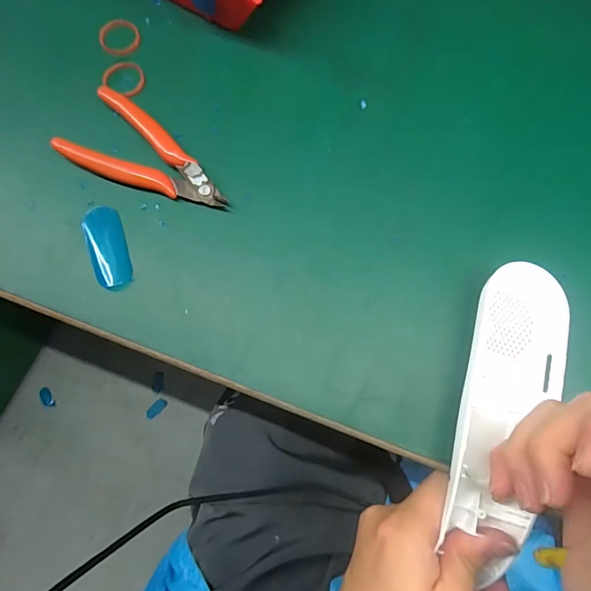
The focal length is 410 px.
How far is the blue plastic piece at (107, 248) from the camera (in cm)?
27.1
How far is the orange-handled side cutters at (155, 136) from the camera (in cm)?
27.7
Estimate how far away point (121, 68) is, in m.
0.294
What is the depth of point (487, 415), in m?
0.217
